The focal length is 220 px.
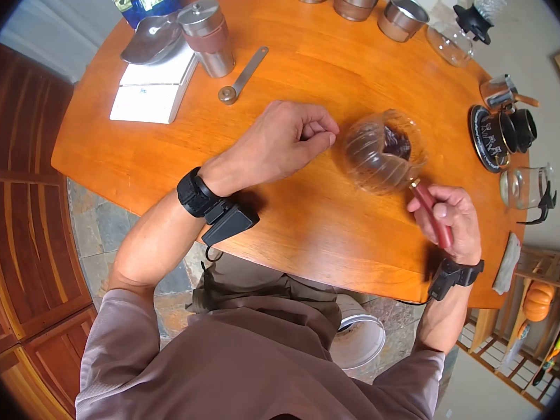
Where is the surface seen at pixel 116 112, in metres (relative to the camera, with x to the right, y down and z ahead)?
(-0.261, -0.152, 0.241)

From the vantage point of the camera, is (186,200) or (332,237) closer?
(186,200)

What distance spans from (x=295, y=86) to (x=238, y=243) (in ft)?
0.76

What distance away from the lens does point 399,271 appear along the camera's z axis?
0.28m

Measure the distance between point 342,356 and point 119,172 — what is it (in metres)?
1.07

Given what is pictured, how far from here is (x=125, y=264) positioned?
0.22 metres

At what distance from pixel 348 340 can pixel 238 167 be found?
108.0 cm

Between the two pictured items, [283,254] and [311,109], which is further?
[283,254]

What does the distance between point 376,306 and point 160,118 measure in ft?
4.08

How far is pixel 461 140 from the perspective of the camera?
0.27 m

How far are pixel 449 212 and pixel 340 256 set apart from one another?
0.503ft

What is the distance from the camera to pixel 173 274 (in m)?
1.01

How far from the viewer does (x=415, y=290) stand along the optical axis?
0.918ft

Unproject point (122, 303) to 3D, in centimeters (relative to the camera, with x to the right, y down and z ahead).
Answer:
(-18.3, 11.0, 18.4)

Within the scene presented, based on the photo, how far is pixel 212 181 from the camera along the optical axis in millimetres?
207

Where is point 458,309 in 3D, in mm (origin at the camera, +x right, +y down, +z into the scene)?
(279, 160, 223)

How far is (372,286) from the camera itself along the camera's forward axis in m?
0.28

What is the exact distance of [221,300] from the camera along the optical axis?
1.266 feet

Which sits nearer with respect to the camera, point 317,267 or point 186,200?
point 186,200

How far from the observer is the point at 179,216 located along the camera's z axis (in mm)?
220

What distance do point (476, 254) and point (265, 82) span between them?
384mm
